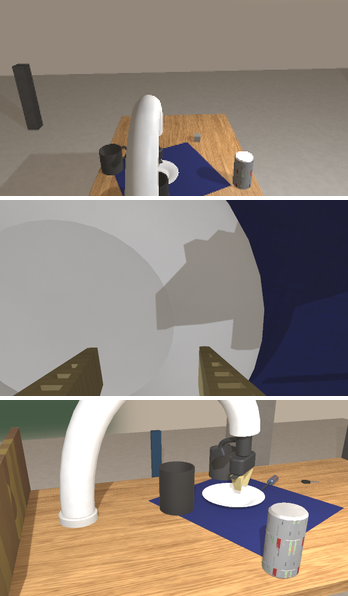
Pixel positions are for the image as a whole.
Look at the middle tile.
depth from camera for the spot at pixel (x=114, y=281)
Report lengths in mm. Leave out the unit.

104

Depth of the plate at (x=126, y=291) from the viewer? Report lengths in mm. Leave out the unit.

106

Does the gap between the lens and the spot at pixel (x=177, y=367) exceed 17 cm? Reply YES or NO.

NO.

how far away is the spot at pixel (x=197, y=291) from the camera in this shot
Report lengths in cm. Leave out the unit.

10.1

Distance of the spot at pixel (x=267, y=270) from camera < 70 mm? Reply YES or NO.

NO.

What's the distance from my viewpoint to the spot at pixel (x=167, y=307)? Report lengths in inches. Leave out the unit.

4.3

